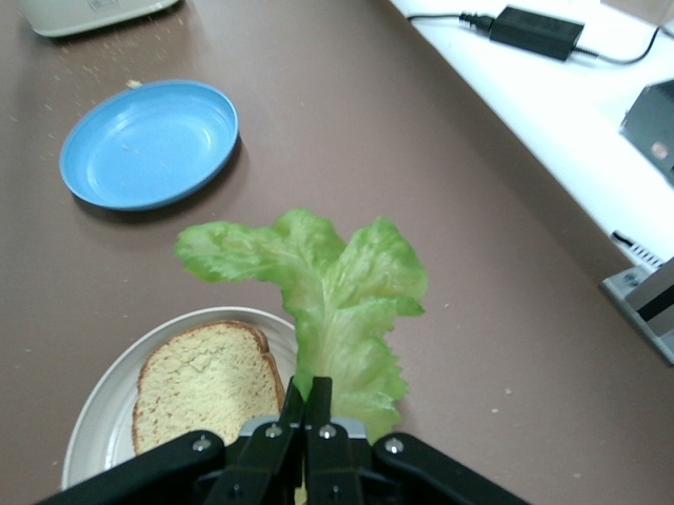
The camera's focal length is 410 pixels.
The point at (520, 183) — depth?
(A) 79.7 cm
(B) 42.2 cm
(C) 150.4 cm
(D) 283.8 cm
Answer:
B
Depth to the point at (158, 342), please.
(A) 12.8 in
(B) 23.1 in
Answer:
A
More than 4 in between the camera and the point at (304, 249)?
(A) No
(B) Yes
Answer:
B
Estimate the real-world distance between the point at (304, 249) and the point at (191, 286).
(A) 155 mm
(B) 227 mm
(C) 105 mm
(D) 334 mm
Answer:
B
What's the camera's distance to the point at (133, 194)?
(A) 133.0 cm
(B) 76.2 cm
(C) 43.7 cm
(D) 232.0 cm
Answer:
C
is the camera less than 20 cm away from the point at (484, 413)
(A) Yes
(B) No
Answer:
B
